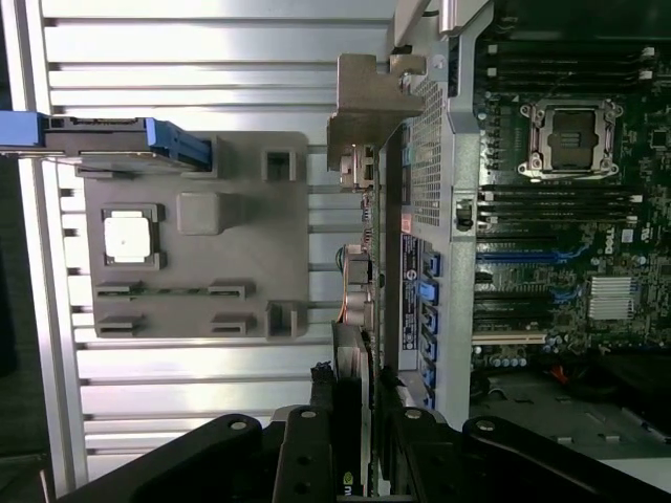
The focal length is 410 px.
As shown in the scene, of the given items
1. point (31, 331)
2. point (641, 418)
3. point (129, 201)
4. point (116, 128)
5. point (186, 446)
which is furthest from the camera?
point (31, 331)

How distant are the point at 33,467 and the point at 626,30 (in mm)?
1601

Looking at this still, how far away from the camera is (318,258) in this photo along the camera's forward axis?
1.411 feet

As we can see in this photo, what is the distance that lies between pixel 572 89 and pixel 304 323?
1.152ft

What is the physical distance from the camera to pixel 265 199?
41.3 cm

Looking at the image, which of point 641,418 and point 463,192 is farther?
point 641,418

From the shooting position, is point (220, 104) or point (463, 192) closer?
point (463, 192)

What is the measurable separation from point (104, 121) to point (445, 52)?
0.218 m

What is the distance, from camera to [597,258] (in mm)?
419

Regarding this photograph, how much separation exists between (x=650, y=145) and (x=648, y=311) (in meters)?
0.171

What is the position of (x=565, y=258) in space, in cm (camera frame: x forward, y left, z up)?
(41.6, -23.4, -0.2)

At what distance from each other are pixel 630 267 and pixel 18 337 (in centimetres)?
156.1

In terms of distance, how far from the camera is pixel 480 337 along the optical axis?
1.368 ft

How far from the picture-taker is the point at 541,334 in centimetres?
41.9

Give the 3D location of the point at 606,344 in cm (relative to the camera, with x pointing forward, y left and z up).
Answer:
(43.2, -28.8, -9.3)

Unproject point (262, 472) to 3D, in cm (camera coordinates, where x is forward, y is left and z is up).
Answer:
(9.8, 1.7, -5.2)

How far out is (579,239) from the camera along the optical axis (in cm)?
41.6

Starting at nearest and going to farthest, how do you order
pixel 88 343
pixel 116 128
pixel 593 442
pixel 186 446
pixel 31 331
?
pixel 186 446, pixel 116 128, pixel 593 442, pixel 88 343, pixel 31 331

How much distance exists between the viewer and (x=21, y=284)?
1.248 meters

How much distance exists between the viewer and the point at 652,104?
15.78 inches

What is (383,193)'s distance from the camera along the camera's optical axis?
41.7cm

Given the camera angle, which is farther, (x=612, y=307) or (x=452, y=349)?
(x=612, y=307)

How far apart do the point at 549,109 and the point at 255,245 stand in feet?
1.041
